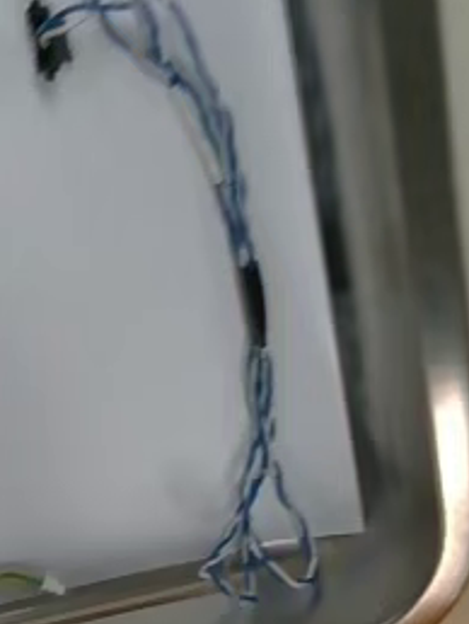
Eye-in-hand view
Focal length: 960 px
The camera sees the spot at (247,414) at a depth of 22.9 cm.
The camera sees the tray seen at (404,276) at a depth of 19.4 cm.
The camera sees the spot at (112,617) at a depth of 23.1 cm.
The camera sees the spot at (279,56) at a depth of 20.3 cm.
